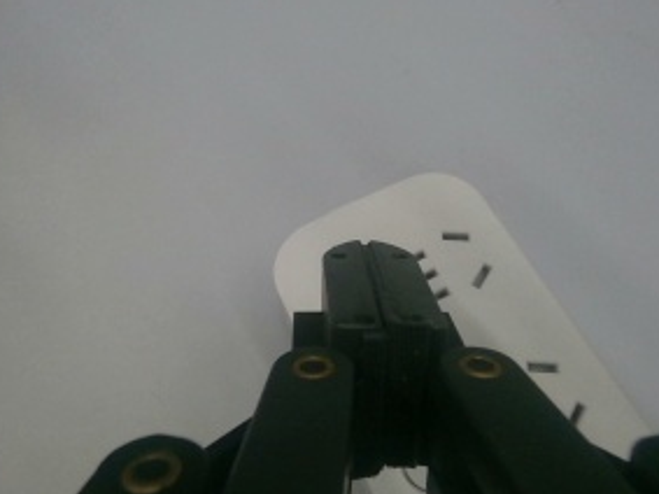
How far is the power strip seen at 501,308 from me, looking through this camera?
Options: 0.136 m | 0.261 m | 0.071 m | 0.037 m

0.136 m

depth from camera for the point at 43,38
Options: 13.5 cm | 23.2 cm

23.2 cm

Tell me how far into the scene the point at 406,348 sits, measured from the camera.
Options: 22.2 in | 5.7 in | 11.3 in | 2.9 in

2.9 in

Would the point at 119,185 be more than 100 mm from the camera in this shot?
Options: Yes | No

Yes

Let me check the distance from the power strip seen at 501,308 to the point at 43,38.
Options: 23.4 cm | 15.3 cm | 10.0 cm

23.4 cm

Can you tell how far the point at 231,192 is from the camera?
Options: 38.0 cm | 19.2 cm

19.2 cm

